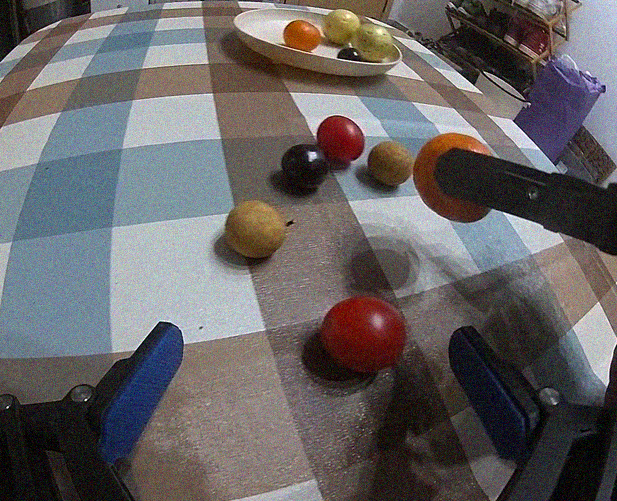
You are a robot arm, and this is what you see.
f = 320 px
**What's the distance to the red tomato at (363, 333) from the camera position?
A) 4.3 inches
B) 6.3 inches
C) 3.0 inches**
A

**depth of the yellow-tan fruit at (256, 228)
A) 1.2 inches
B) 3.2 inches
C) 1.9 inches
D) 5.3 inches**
D

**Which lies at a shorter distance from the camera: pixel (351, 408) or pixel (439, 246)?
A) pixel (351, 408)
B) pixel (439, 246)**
A

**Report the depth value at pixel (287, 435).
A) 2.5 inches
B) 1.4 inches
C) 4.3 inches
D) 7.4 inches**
C

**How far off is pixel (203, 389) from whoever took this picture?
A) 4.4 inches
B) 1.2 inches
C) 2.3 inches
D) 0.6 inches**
A

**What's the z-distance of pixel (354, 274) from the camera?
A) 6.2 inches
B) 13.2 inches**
A

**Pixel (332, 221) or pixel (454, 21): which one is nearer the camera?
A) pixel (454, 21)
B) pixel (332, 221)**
B

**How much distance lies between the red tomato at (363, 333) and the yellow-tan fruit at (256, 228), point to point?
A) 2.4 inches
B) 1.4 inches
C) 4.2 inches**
A

